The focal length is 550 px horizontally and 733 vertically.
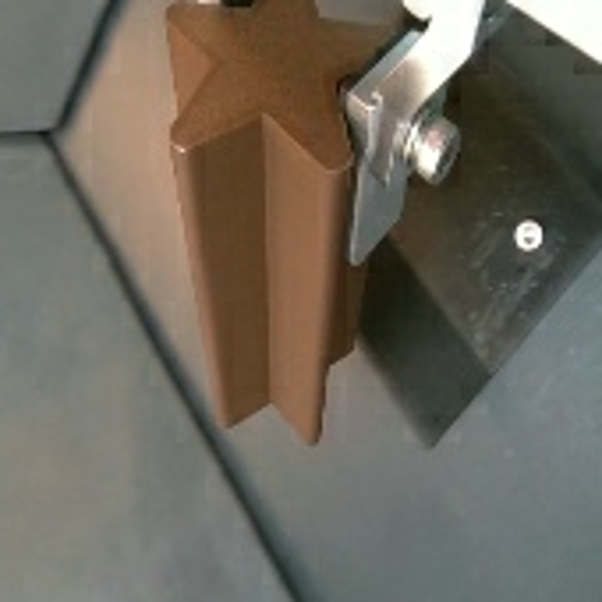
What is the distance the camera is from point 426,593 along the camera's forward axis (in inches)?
11.27

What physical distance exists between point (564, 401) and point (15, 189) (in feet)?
1.189

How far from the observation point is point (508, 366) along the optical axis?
0.847ft

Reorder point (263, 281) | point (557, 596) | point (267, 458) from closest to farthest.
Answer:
point (263, 281) < point (557, 596) < point (267, 458)

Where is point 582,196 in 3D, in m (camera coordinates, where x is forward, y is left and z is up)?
(0.231, -0.117, 0.033)

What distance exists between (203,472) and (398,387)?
5.59 inches

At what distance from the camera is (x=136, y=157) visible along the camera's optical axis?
0.363 m

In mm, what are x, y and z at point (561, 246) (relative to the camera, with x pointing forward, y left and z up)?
(237, -110, 18)

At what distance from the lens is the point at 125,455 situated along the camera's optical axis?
0.332 m

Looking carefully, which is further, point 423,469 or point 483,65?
point 423,469

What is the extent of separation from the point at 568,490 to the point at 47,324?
30.7 centimetres

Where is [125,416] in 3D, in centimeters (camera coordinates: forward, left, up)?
(34.0, 10.9, -5.3)

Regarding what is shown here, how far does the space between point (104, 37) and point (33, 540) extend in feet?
0.807

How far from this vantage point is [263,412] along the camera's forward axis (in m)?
0.328

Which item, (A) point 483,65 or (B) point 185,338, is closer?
(A) point 483,65

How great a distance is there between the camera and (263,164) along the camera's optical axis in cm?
12.1

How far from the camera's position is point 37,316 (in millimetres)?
356

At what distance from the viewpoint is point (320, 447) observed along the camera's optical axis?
310 millimetres

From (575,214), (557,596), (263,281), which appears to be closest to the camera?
(263,281)

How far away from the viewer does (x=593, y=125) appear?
0.234m

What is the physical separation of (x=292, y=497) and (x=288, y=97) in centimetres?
23.6

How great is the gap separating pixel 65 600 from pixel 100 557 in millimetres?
24

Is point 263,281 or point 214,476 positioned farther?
point 214,476
